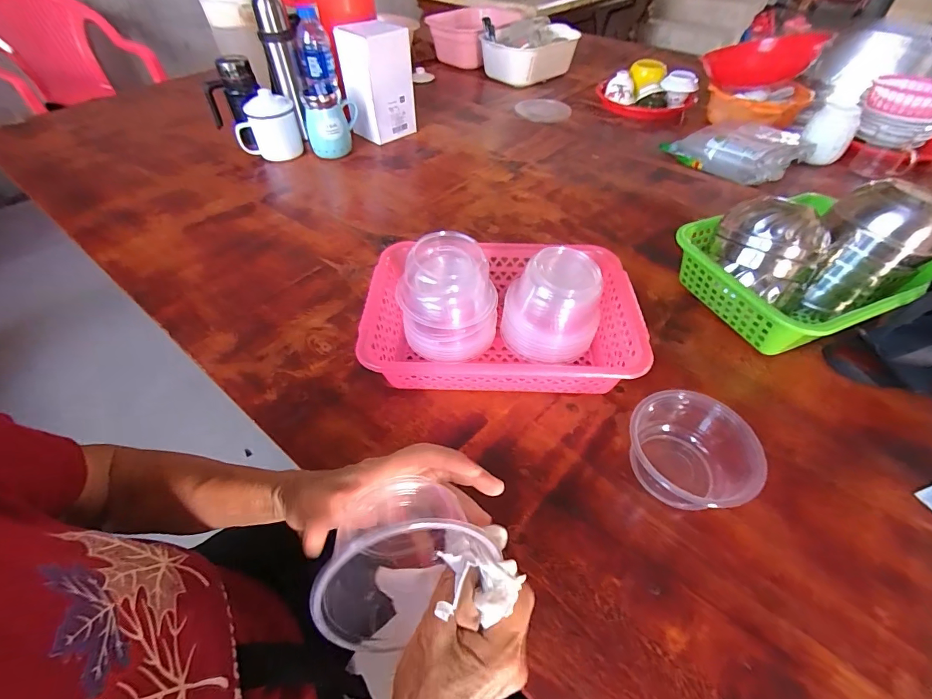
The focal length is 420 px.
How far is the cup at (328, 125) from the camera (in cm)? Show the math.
Edge pixels: (337, 99), (337, 159)
True size ≈ 12.6 cm
Size in the image = 159 - 99 = 60 px
Depth = focal length · true size / size in the image = 420 · 12.6 / 60 = 88.2 cm
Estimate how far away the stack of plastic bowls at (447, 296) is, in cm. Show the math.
Edge pixels: (446, 231), (446, 362)
True size ≈ 15.7 cm
Size in the image = 362 - 231 = 131 px
Depth = focal length · true size / size in the image = 420 · 15.7 / 131 = 50.3 cm
